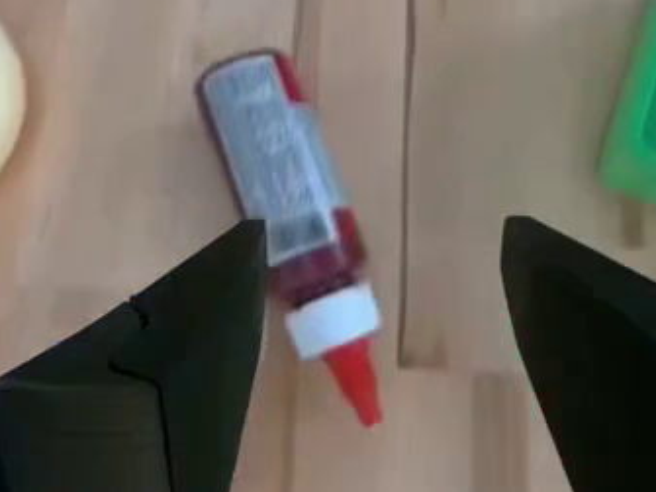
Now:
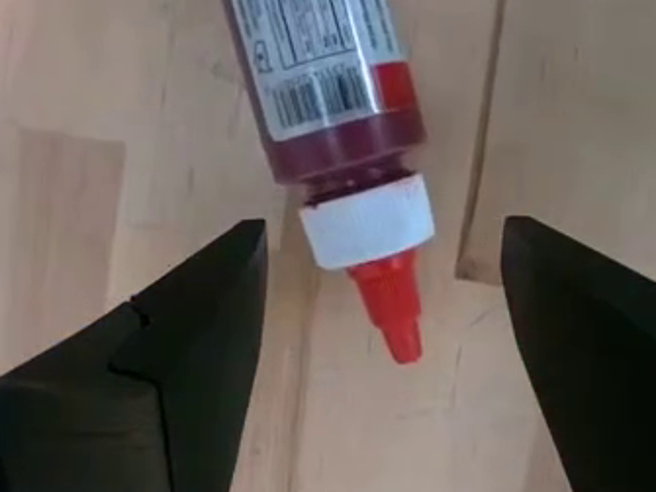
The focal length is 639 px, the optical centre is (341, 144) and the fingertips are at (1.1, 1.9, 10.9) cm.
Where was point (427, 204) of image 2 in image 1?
[373, 302]
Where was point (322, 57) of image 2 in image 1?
[298, 207]
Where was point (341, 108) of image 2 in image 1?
[312, 238]
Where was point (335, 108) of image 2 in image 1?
[308, 239]
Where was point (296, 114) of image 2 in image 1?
[283, 245]
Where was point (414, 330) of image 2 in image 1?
[375, 399]
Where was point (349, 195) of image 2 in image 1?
[320, 297]
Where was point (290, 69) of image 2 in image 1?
[278, 216]
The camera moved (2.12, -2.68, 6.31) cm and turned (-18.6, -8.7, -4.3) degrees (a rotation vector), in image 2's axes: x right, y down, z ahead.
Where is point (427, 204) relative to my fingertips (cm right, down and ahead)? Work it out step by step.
Match in image 1: (373, 302)
Lens distortion: small
Without the rotation = (373, 302) rotated by (18.6, 8.7, 4.3) degrees = (466, 98)
Parallax in y = 98 - 204 = -106 px
Pixels from centre = 98 - 144 = -46 px
Depth = (focal length × move down - pixels from centre × move ahead) / parallax = (639 × (-2.68) - (-46) × 6.31) / (-106) = (-1712.52 - (-290.26)) / (-106) = -1422.26 / (-106) = 13.4 cm
Right of the camera = (x - centre x) × depth / focal length = (427 - 341) × 13.4 / 639 = 1.8 cm
Down from the camera = (y - centre y) × depth / focal length = (204 - 144) × 13.4 / 639 = 1.3 cm
From the fingertips = (right, down, depth) - fingertips = (1.8, 1.3, 13.4) - (1.1, 1.9, 10.9) = (0.7, -0.6, 2.5) cm
Between the fingers? no
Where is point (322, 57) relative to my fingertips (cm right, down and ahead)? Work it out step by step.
Match in image 1: (298, 207)
Lens distortion: small
Without the rotation = (298, 207) rotated by (18.6, 8.7, 4.3) degrees = (399, -3)
Parallax in x = 399 - 322 = 77 px
Pixels from centre = 399 - 341 = 58 px
Depth = (focal length × move right - pixels from centre × move ahead) / parallax = (639 × 2.12 - 58 × 6.31) / 77 = (1354.68 - 365.98) / 77 = 988.7 / 77 = 12.8 cm
Right of the camera = (x - centre x) × depth / focal length = (322 - 341) × 12.8 / 639 = -0.4 cm
Down from the camera = (y - centre y) × depth / focal length = (57 - 144) × 12.8 / 639 = -1.7 cm
From the fingertips = (right, down, depth) - fingertips = (-0.4, -1.7, 12.8) - (1.1, 1.9, 10.9) = (-1.5, -3.6, 1.9) cm
Between the fingers? no
